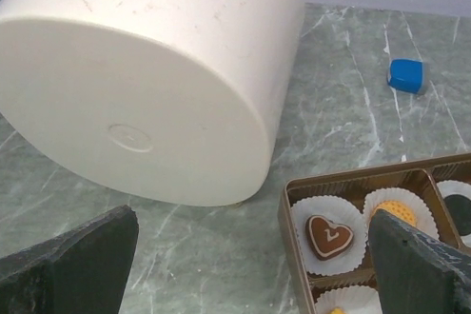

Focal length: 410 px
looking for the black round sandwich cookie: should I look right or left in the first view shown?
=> right
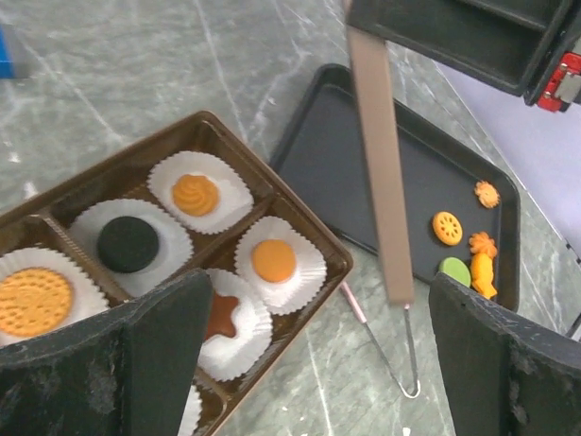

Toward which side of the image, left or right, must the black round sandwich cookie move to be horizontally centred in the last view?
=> right
